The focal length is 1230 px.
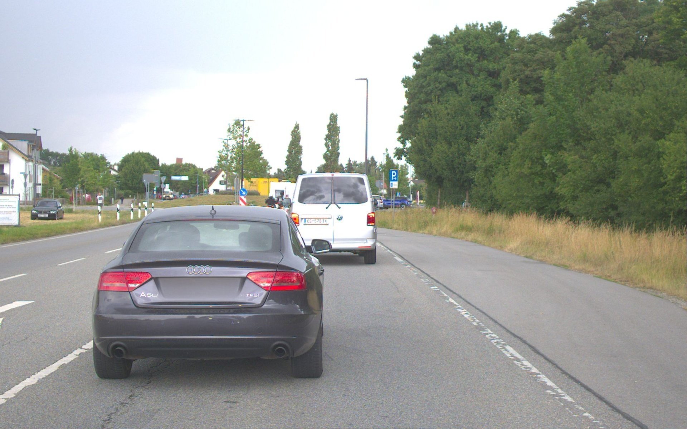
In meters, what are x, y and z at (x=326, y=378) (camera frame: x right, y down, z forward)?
(-0.12, 1.32, 9.69)

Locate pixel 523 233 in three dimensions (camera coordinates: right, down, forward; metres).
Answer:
(5.81, 0.73, 39.18)

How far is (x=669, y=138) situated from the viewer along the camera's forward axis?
3893cm

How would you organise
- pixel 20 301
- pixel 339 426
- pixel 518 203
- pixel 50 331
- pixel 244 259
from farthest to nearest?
pixel 518 203 > pixel 20 301 > pixel 50 331 > pixel 244 259 > pixel 339 426

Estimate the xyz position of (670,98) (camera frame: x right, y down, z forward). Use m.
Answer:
(10.20, -3.43, 37.93)

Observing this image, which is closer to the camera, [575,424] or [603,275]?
[575,424]

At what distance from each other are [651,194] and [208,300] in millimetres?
33534

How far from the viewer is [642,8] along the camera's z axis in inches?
2773

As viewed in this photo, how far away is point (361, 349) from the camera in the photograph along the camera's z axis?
1193 centimetres

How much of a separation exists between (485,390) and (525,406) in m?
0.71

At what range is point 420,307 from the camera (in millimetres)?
16268

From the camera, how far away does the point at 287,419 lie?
824 centimetres

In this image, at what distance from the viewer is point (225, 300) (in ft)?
29.3

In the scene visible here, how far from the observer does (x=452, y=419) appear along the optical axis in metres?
8.31

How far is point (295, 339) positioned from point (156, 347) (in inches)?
39.9

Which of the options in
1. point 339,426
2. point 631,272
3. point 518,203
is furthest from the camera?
point 518,203

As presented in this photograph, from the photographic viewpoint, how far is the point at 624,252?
2696cm

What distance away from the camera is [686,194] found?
36048mm

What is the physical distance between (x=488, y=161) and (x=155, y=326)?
2052 inches

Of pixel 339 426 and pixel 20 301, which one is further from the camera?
pixel 20 301

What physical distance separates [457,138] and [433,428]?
6228 cm

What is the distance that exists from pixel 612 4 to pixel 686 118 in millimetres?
31095

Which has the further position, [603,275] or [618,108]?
[618,108]
